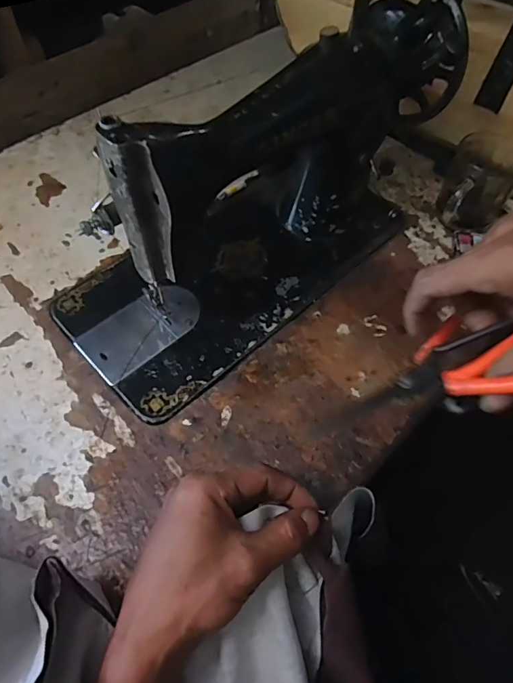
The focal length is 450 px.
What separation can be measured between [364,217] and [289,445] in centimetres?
28.3

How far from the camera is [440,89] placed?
1.410 feet

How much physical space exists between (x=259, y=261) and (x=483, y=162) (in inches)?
10.69

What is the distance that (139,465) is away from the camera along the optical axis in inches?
14.41

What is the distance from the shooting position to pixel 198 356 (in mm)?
418

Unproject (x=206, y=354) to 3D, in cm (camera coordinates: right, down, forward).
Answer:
(-4.7, 1.2, 42.0)

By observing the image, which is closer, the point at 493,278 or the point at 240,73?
the point at 493,278

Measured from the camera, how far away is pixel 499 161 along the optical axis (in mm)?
470

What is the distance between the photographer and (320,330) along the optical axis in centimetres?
43.6

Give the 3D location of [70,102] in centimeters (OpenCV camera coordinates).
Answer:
(-28.6, -36.7, 68.6)

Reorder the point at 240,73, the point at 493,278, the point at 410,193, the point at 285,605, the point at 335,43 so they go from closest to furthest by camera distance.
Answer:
the point at 493,278 < the point at 285,605 < the point at 335,43 < the point at 410,193 < the point at 240,73

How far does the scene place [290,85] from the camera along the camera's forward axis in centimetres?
34.7

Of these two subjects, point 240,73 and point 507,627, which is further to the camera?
point 240,73

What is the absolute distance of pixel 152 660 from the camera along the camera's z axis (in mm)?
233

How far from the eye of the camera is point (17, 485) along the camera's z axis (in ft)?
1.169

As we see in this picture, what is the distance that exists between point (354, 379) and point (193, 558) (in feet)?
0.714

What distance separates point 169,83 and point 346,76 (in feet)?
1.245

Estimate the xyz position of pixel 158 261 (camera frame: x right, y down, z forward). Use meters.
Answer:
(-0.080, -0.066, 0.369)

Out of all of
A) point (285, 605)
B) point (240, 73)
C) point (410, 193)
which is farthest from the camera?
point (240, 73)

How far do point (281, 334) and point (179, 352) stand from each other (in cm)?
9.8

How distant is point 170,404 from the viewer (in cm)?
39.3

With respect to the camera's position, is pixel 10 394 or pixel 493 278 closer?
pixel 493 278

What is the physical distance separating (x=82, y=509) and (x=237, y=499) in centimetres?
13.9
